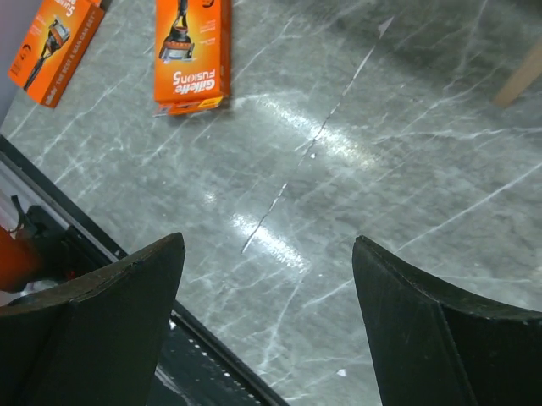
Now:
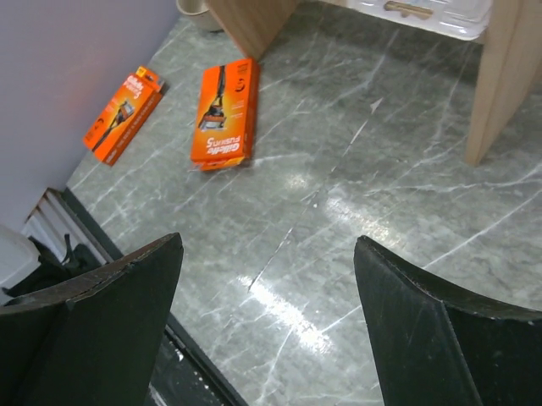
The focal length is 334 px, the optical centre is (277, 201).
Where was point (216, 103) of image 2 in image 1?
[179, 24]
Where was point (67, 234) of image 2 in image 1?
[14, 195]
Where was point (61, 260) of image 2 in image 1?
[14, 226]
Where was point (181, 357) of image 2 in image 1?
[173, 325]
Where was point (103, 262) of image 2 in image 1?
[66, 227]
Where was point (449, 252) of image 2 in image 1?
[468, 209]
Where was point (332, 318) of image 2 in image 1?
[337, 281]
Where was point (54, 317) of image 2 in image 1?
on the gripper
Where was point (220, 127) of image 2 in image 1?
[188, 57]
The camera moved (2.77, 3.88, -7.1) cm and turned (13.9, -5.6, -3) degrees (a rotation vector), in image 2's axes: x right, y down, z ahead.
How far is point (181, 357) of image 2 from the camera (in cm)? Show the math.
In image 1: (173, 325)
Lens distortion: small
With the camera's turn undone = (173, 325) rotated by (-13.9, 5.6, 3) degrees = (188, 417)
Disparity in y = 417 - 357 = 60 px
Pixels from centre = 417 - 201 = 216 px
Depth = (focal length × move down - pixels from centre × move ahead) / disparity = (334 × 3.88 - 216 × (-7.1)) / 60 = (1295.92 - (-1533.6)) / 60 = 2829.52 / 60 = 47.2 cm
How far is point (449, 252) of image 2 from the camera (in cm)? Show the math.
In image 1: (468, 209)
Lens distortion: small
With the camera's turn undone = (468, 209) rotated by (-13.9, 5.6, 3) degrees = (520, 308)
Disparity in x = 520 - 449 = 71 px
Pixels from centre = 520 - 277 = 243 px
Depth = (focal length × move right - pixels from centre × move ahead) / disparity = (334 × 2.77 - 243 × (-7.1)) / 71 = (925.18 - (-1725.3)) / 71 = 2650.48 / 71 = 37.3 cm
